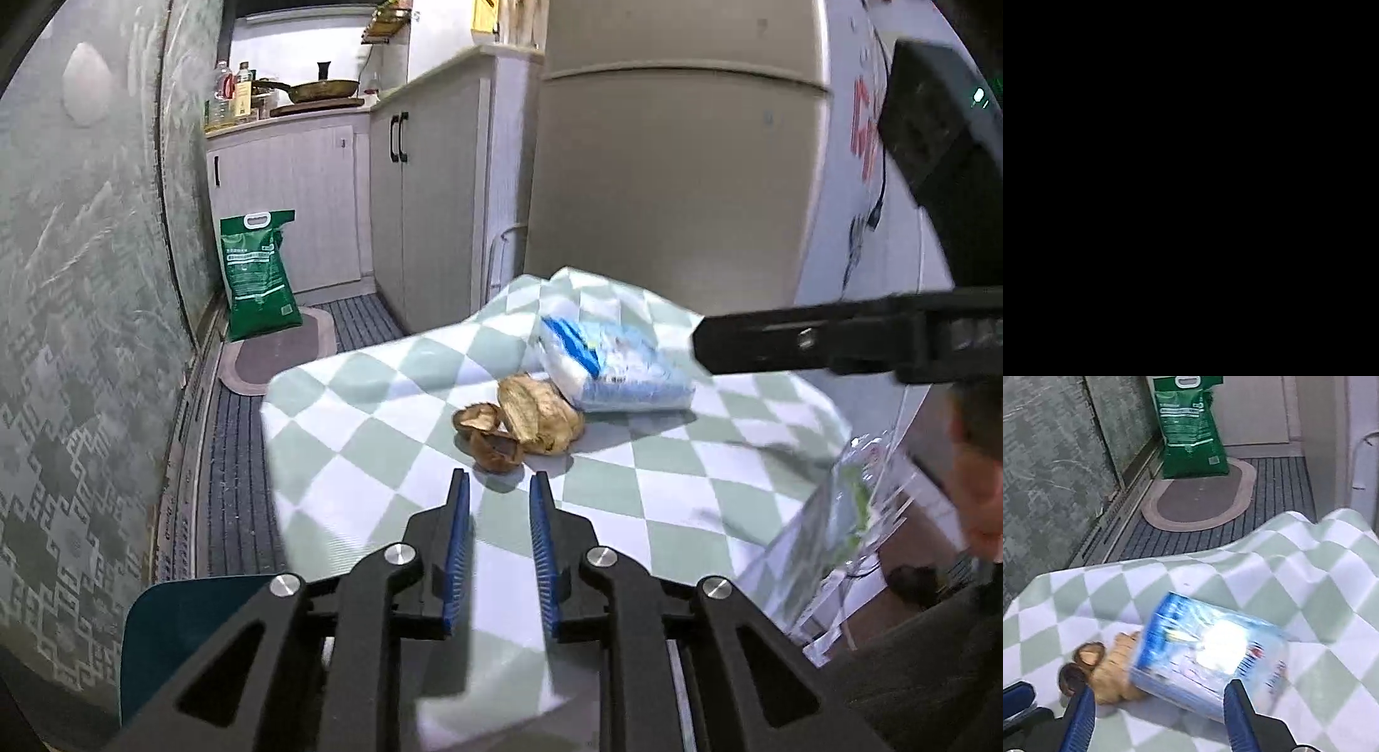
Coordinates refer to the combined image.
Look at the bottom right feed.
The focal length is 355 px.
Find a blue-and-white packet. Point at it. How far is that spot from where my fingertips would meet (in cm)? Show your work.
Where the fingertips would meet: pixel (1160, 695), depth ≈ 12.9 cm
Blue-and-white packet: pixel (1206, 661), depth ≈ 16.9 cm
Ahead = object depth - fingertip depth = 16.9 - 12.9 = 4.0 cm
Right of the fingertips ≈ 2.2 cm
Down from the fingertips ≈ -0.5 cm
Distance = √(ahead² + right² + down²) = √(4.0² + 2.2² + (-0.5)²) = 4.6 cm
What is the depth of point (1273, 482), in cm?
119.7
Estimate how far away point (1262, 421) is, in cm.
124.6
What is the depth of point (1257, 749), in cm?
8.2
